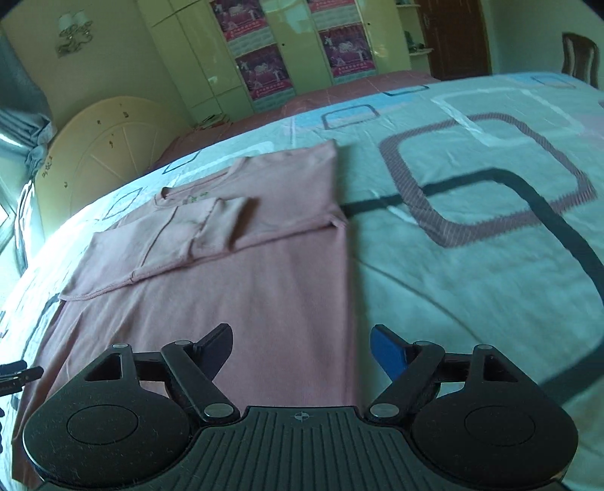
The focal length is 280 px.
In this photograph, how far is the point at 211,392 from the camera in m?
0.064

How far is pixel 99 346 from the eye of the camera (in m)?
0.262

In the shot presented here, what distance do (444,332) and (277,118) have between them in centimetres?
176.1

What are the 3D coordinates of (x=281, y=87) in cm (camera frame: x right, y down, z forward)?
(-19.1, -156.9, 219.6)

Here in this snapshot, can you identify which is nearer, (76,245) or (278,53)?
(76,245)

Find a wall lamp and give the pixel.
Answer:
[74, 32]

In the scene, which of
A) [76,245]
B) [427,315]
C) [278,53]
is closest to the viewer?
[427,315]

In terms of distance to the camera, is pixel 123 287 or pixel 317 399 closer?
pixel 317 399

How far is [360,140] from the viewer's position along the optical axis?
1.345 ft

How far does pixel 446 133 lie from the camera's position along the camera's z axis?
350 mm

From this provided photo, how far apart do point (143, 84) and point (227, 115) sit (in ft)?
2.965

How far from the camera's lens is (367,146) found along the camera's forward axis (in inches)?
15.43

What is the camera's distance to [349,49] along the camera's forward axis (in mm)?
1929

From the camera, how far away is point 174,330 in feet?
0.810

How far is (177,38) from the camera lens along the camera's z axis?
69.08 inches

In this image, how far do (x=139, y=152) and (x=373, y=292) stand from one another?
1.911 metres

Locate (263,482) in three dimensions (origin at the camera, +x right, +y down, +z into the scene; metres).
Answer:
(-0.007, 0.038, 0.037)

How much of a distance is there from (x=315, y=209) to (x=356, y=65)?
2.453m
